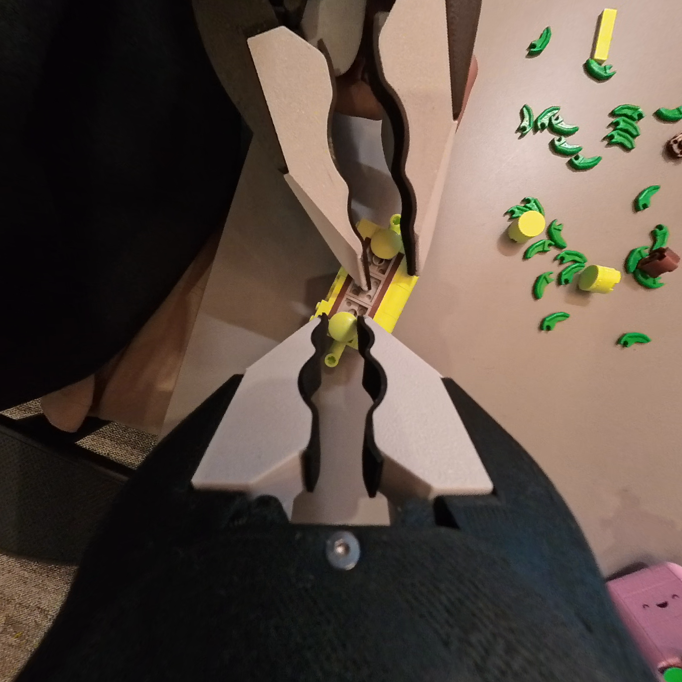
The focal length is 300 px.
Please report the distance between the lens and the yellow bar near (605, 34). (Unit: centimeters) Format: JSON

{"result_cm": 18.9}

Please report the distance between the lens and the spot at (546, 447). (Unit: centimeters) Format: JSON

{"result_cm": 19.2}

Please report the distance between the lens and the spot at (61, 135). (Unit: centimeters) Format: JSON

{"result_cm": 14.0}

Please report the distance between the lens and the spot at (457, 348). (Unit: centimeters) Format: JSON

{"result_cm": 19.6}

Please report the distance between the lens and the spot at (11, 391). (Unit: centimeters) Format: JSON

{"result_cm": 18.1}

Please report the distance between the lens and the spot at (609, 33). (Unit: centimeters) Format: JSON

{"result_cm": 18.9}

